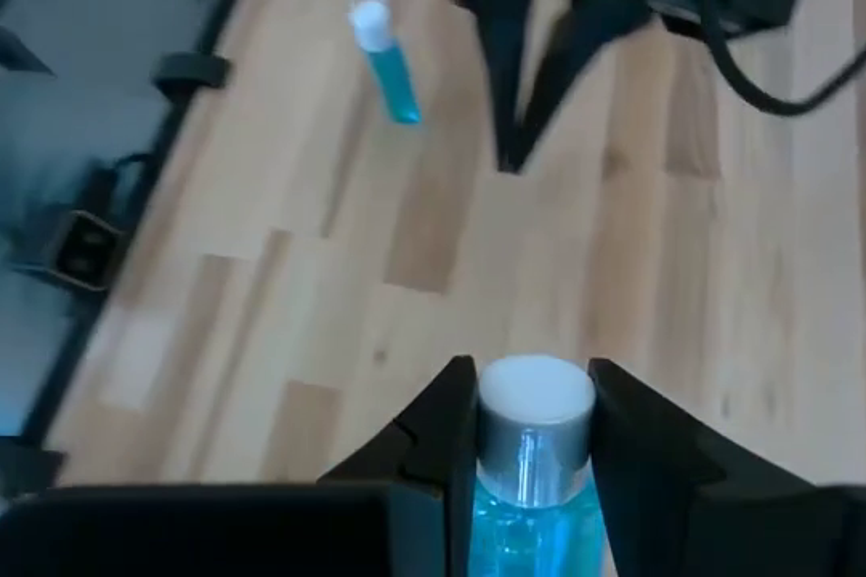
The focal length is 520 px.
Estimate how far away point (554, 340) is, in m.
0.332
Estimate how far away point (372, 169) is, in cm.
38.1
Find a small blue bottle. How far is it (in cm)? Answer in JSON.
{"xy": [384, 61], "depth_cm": 33.5}
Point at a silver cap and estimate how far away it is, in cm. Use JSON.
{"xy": [538, 395], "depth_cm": 9.1}
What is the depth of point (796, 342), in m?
0.323
